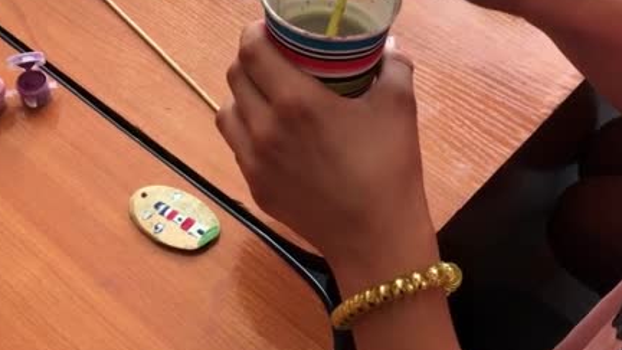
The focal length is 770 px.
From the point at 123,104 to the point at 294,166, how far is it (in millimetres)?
236

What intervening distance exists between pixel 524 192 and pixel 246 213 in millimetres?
386

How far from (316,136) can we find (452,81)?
0.29 m

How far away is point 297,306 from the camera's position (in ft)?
1.83

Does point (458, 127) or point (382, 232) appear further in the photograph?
point (458, 127)

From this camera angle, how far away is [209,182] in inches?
24.2

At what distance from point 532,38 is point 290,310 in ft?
1.29

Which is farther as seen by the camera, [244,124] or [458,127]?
[458,127]

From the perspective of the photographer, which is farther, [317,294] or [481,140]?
[481,140]

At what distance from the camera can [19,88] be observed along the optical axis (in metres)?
0.63

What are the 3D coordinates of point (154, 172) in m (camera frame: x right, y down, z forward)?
(-0.13, 0.00, 0.61)

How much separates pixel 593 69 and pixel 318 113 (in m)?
0.29

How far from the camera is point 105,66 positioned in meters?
0.69

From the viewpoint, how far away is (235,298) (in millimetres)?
552

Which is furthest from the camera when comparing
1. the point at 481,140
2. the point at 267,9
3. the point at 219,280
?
the point at 481,140

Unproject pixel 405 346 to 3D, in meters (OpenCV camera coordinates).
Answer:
(0.06, 0.11, 0.49)

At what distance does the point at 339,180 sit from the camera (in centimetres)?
48

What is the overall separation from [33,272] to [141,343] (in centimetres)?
10

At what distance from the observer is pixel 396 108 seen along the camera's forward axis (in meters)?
0.50

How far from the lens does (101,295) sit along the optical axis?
1.75 ft

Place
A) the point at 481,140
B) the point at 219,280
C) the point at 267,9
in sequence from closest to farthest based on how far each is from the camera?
the point at 267,9
the point at 219,280
the point at 481,140

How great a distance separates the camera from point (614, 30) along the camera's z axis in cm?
61

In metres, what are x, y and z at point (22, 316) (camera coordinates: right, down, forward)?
(-0.20, 0.10, 0.52)
